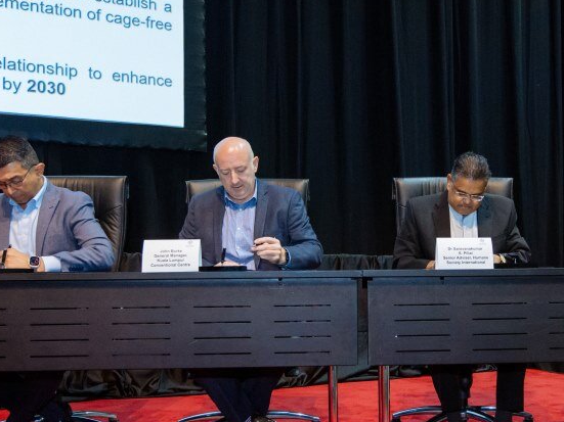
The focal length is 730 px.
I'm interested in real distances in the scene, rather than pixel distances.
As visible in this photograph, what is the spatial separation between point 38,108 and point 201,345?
2.08 m

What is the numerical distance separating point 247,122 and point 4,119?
1.33m

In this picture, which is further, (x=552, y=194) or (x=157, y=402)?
(x=552, y=194)

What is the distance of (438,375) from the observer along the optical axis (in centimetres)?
265

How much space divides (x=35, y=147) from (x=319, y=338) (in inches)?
91.2

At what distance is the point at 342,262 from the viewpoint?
418 centimetres

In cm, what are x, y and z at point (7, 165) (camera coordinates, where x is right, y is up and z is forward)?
(-102, 17, 278)

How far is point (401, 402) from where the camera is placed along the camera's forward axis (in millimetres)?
3679

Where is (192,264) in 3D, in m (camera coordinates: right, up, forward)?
(-0.28, -0.17, 2.33)

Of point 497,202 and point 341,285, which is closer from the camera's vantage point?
point 341,285

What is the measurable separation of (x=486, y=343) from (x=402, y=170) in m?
2.19

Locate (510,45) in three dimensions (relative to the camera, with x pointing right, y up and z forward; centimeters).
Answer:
(148, 107, 466)

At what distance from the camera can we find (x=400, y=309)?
2.25 meters

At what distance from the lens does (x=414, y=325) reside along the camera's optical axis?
2247 millimetres

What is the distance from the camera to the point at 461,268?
90.5 inches

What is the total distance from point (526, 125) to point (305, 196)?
192 centimetres

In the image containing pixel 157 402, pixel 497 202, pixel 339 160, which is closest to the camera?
pixel 497 202

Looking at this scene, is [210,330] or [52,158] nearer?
[210,330]

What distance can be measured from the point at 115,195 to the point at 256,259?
0.73 meters

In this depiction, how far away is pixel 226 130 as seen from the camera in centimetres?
427

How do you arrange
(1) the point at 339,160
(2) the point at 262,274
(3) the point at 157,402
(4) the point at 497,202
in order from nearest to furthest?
(2) the point at 262,274 < (4) the point at 497,202 < (3) the point at 157,402 < (1) the point at 339,160

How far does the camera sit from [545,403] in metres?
3.50

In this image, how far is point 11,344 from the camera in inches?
88.3
